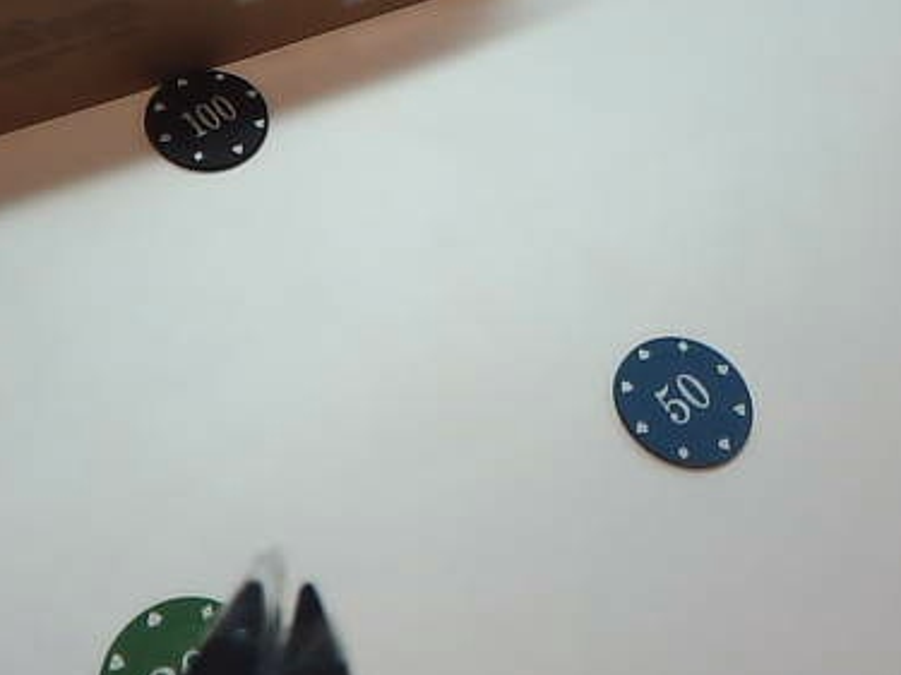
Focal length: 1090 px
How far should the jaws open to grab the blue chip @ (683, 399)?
3.8 centimetres
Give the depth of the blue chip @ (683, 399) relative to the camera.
30.6 centimetres
